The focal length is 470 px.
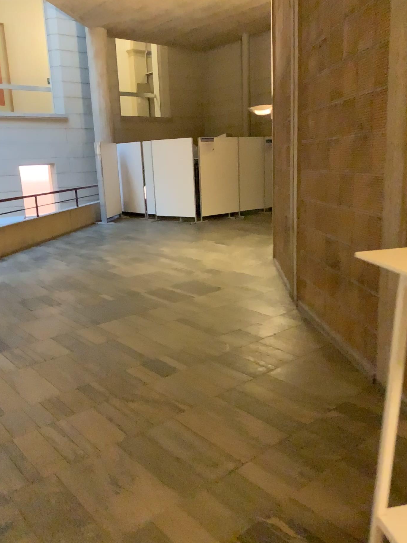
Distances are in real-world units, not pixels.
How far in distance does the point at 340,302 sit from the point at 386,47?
1.81 meters

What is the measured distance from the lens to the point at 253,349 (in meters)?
3.70

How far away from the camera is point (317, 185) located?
4.00 metres

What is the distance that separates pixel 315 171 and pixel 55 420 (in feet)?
9.21

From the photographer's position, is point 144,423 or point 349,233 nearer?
point 144,423

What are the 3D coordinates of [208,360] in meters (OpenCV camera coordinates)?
(0.04, 0.66, 3.52)

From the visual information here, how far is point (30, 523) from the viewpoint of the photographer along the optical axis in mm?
2022

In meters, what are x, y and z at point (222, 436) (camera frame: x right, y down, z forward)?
(0.10, 0.89, 2.57)

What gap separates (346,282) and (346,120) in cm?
115

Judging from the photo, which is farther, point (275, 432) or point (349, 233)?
point (349, 233)

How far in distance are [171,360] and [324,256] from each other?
153cm

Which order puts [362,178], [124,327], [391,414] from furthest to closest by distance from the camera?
1. [124,327]
2. [362,178]
3. [391,414]

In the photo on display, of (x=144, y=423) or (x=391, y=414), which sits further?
(x=144, y=423)

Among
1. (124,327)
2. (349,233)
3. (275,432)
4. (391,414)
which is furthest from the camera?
(124,327)

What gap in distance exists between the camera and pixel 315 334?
13.1 feet

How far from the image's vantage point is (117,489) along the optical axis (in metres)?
2.20

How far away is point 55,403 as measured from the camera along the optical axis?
3003mm

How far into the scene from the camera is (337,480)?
217cm

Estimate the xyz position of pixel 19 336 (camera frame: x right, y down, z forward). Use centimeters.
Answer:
(-161, 57, 419)

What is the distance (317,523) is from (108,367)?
1.95m

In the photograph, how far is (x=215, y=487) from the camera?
2183 mm

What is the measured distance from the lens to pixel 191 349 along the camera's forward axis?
3.74m

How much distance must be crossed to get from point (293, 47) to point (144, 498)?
4.07 metres
